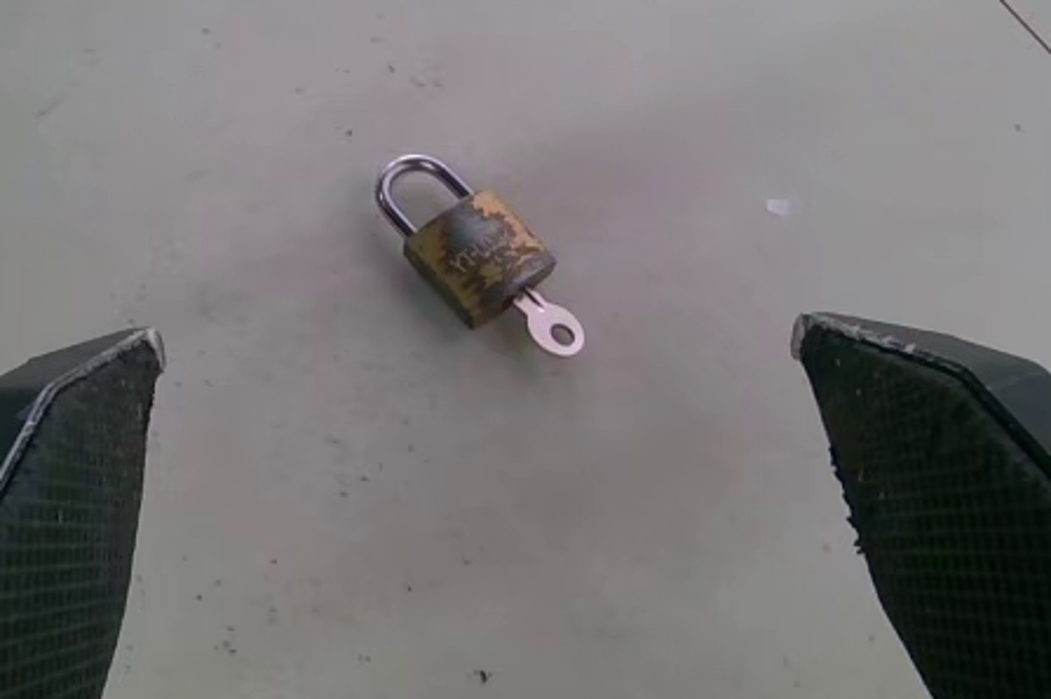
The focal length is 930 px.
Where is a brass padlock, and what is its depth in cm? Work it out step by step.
Position in the image: (472, 252)
Opposite edges: (392, 160), (569, 355)
Span in the image = sqrt((569 - 392)**2 + (355 - 160)**2) = 263 px
Actual span ~ 6.1 cm
Depth = focal length * actual span / span in the image = 930 * 6.1 / 263 = 21.6 cm
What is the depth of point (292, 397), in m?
0.189
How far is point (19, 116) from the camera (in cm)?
21.7
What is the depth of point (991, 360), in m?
0.076
